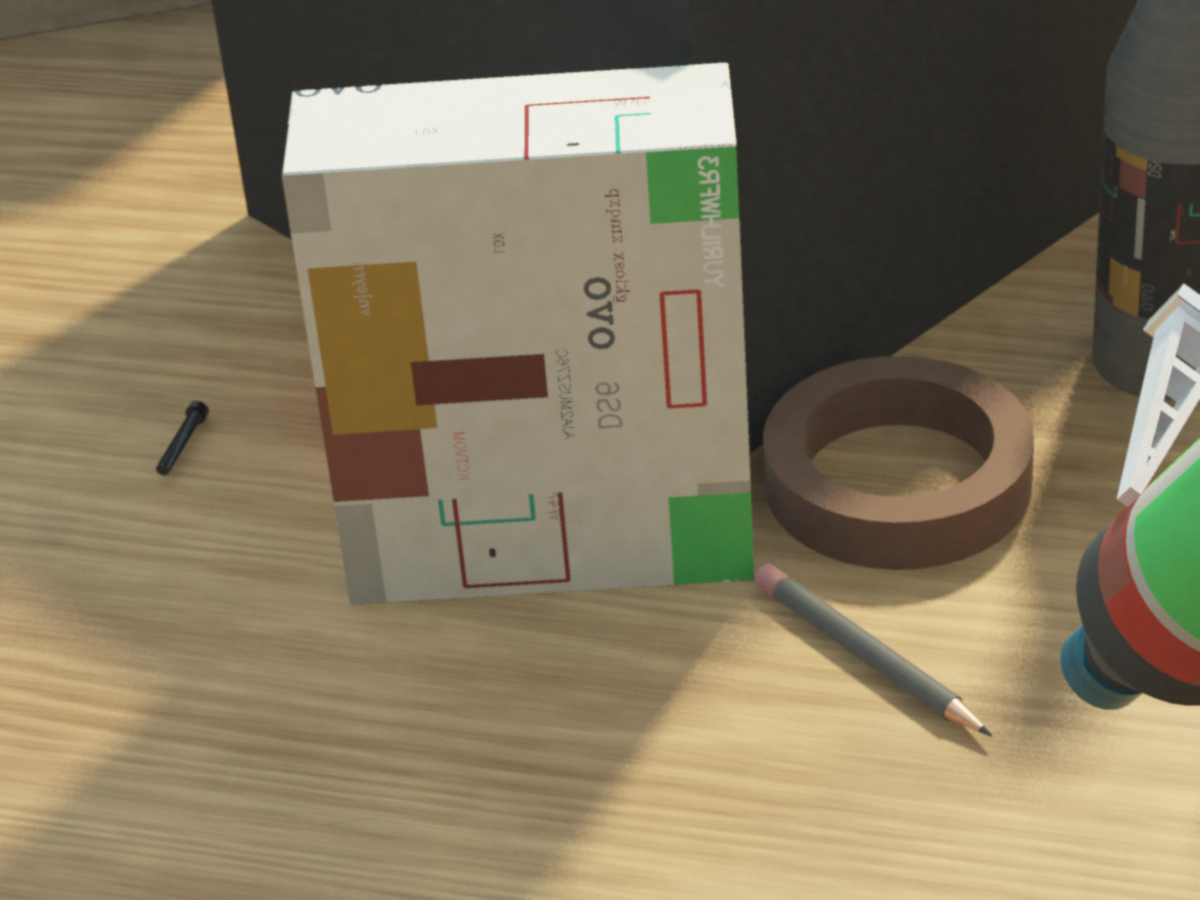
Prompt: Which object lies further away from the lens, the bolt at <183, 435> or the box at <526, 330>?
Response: bolt

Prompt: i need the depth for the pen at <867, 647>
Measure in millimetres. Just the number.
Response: 1061

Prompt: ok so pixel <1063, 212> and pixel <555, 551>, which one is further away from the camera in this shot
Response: pixel <1063, 212>

